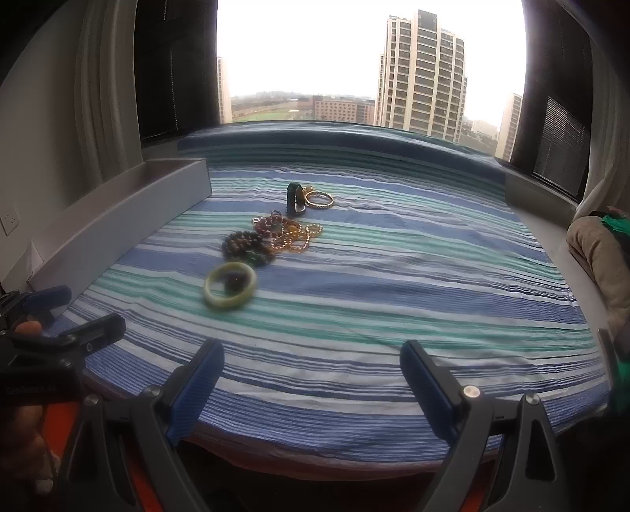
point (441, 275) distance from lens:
35.5 cm
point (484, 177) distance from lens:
63.4 cm
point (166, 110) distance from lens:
74.7 cm
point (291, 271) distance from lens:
35.2 cm
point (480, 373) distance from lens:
22.6 cm
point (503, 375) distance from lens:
21.8 cm
